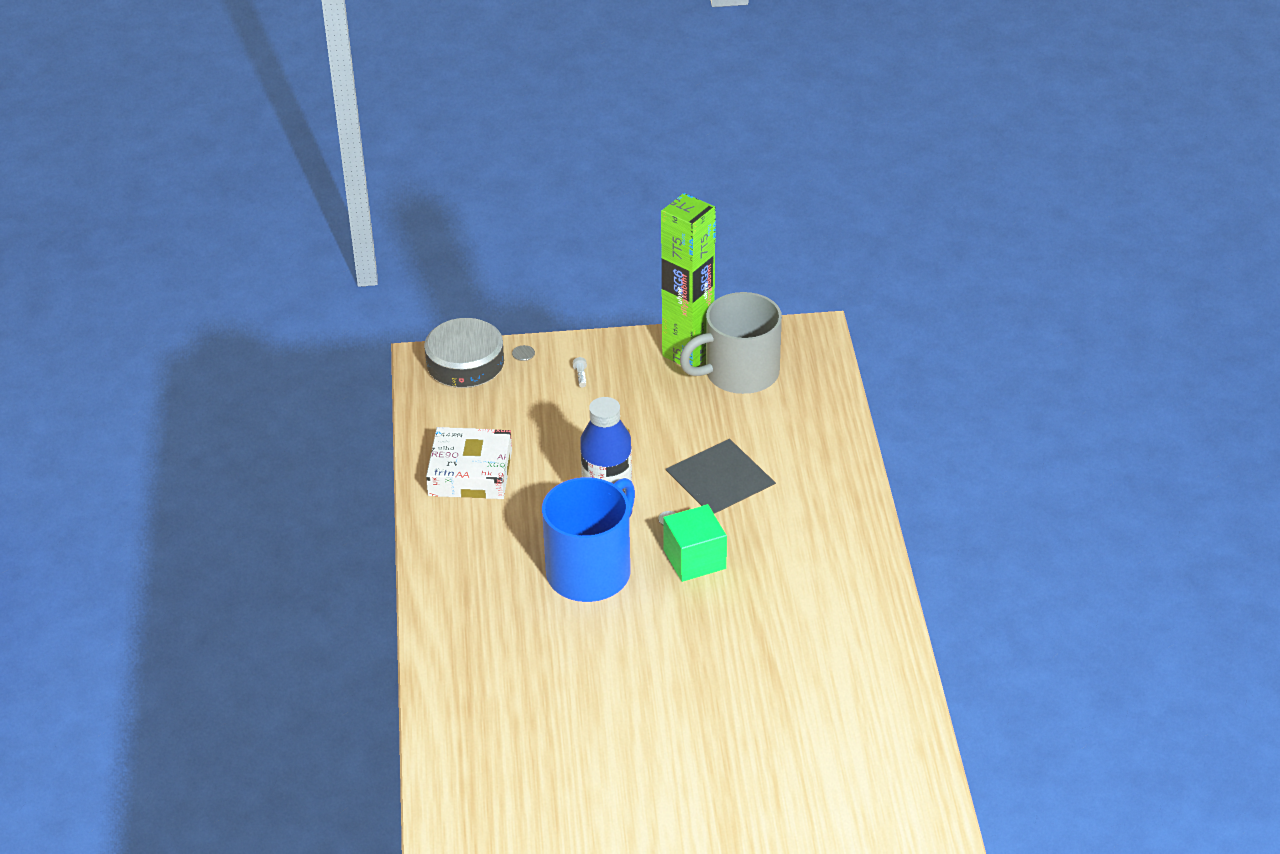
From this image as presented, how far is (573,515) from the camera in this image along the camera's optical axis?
85.96 inches

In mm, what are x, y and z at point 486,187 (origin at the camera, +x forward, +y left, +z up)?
(4156, 288, 450)

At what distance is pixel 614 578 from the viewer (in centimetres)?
214.5

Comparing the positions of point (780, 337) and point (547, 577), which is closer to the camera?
point (547, 577)

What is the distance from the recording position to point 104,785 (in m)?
3.109

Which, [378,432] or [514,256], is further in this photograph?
[514,256]

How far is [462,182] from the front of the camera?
4169 millimetres

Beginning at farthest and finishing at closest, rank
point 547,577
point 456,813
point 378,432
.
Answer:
1. point 378,432
2. point 547,577
3. point 456,813

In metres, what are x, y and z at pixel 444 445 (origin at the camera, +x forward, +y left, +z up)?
(2.281, 0.202, -0.019)

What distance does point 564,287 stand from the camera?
12.889ft

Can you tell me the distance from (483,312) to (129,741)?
106.7cm

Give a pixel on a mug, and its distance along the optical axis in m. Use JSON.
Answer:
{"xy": [592, 555], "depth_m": 2.111}

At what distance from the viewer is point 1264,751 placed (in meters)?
3.125

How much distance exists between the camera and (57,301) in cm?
391.9

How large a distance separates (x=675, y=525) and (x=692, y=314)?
28.9 centimetres

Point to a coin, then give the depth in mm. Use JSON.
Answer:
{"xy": [523, 353], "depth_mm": 2430}

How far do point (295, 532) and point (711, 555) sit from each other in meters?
1.453

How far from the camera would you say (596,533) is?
2.203 m

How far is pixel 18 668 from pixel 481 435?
1288 mm
